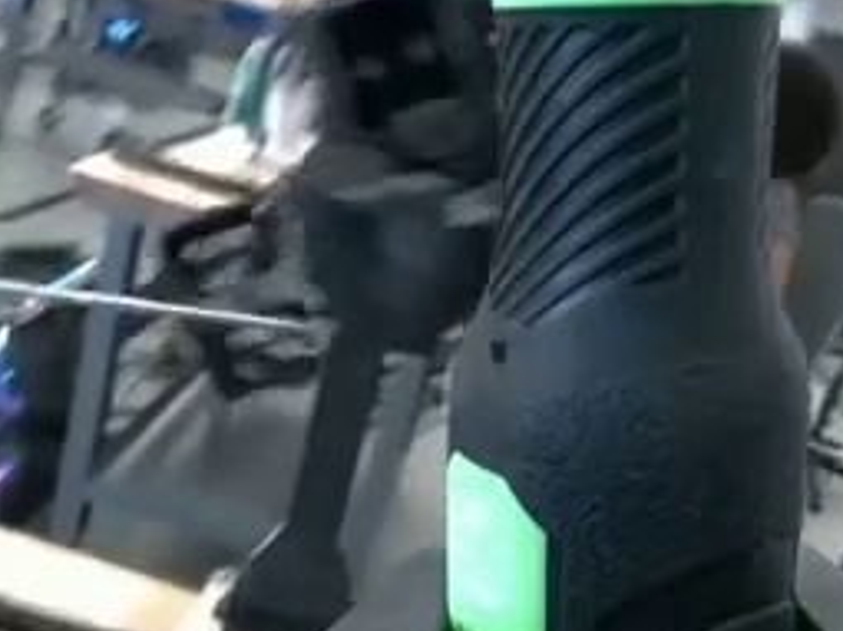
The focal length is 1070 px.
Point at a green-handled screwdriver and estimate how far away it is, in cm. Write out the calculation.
Location: (629, 398)
Endpoints: (456, 398), (806, 406)
Size in pixels = √((806 - 456)² + (406 - 398)²) = 350 px
Physical size ≈ 2.7 cm
Depth = focal length · physical size / size in pixels = 1070 · 2.7 / 350 = 8.3 cm
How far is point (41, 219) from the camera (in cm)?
384.7
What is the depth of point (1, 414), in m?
2.12
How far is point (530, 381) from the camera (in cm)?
7.9
